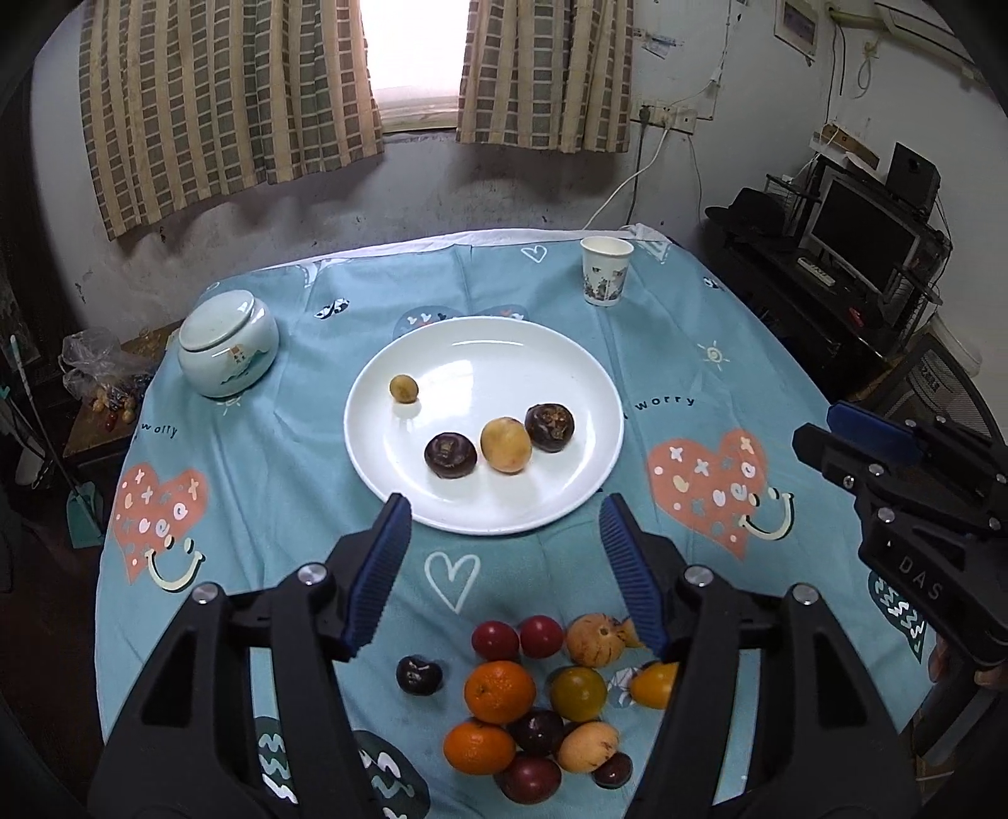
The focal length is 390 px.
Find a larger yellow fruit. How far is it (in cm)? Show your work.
Position in the image: (506, 445)
Edges: (499, 418), (513, 474)
Size in pixels = sqrt((513 - 499)**2 + (474 - 418)**2) = 58 px
Actual size ~ 4.8 cm
Depth = focal length * actual size / size in pixels = 390 * 4.8 / 58 = 32.3 cm
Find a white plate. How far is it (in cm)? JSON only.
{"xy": [492, 353], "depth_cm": 42.5}
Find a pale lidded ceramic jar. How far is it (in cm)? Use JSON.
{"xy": [227, 344], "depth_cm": 33.9}
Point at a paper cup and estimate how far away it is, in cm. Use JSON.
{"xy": [605, 271], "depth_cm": 47.4}
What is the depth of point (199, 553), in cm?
24.7
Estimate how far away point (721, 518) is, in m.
0.308
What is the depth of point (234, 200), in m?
0.774
